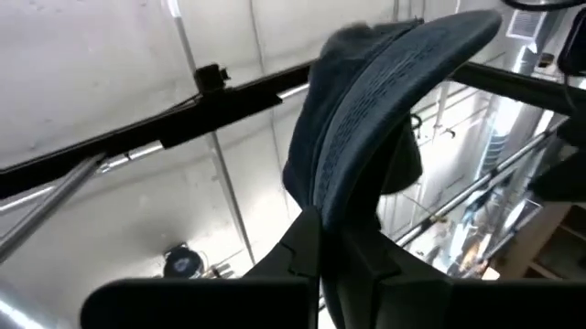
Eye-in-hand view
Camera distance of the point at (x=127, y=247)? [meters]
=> 2.09 m
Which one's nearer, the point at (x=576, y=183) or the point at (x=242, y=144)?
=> The point at (x=576, y=183)
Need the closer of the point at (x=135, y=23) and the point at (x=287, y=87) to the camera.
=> The point at (x=287, y=87)
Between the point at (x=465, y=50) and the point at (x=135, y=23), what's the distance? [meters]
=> 1.81 m
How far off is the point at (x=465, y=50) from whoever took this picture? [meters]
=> 0.08 m
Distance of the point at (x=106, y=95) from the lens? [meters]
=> 1.59 m
